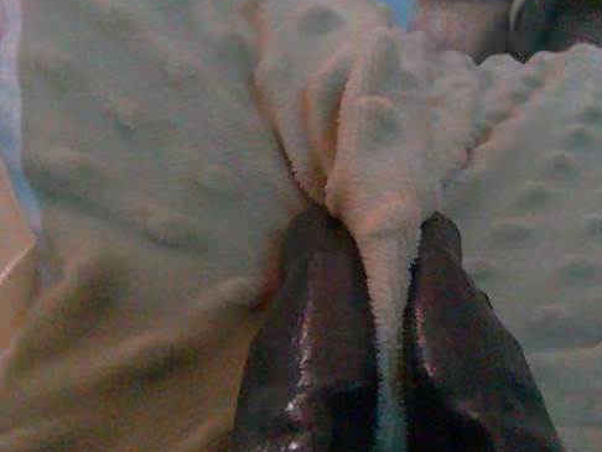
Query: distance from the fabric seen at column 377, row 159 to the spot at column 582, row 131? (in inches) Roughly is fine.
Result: 3 in
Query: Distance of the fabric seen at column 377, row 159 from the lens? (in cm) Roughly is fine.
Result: 9 cm
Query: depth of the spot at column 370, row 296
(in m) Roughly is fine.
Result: 0.07 m
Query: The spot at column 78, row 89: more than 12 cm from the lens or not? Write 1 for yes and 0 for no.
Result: 0
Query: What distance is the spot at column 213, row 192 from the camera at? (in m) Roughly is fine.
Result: 0.10 m
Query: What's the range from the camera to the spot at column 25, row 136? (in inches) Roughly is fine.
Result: 3 in
